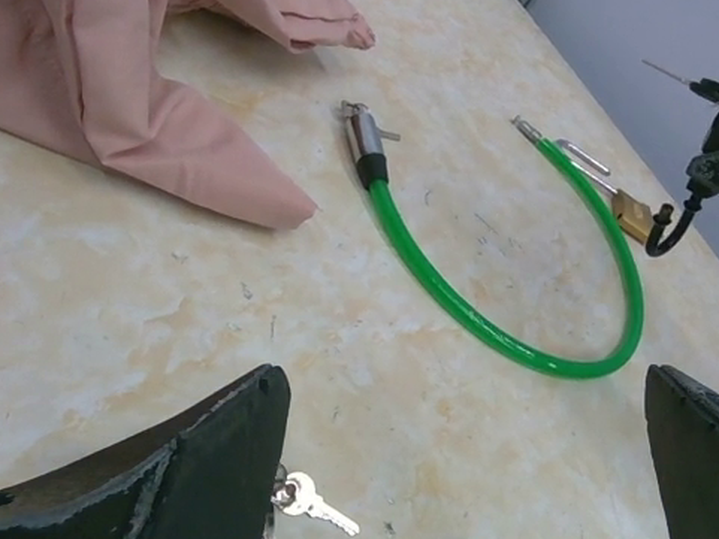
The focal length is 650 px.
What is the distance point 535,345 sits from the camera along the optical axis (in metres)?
0.453

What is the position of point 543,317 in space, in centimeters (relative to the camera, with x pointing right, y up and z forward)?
(14.0, -3.6, 47.7)

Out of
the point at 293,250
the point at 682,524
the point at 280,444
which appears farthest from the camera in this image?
the point at 293,250

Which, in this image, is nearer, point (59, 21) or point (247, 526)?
point (247, 526)

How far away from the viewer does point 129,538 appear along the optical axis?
8.3 cm

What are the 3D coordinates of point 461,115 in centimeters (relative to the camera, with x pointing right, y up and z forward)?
(9.6, 14.4, 60.2)

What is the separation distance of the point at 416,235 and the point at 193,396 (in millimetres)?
208

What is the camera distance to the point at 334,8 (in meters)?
0.461

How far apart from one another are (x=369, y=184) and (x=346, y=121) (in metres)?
0.067

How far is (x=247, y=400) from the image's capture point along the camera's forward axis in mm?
125

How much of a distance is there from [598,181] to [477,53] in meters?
0.195

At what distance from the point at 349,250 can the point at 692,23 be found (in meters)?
0.624

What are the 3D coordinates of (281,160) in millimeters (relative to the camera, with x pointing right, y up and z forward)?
(-49, 71, 440)

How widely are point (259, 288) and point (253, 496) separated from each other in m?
0.244

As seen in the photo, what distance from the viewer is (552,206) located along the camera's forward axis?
1.918 ft

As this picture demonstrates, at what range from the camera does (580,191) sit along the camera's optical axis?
63.1 centimetres

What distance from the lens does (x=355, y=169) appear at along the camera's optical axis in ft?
1.548

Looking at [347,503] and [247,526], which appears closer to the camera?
[247,526]

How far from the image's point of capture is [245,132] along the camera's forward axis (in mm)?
440

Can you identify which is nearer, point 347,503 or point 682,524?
point 682,524

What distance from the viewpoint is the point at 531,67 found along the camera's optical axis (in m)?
0.758

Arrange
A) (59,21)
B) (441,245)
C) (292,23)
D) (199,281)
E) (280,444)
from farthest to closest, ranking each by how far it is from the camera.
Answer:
(441,245) → (292,23) → (199,281) → (59,21) → (280,444)

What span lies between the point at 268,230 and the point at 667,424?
0.303 metres
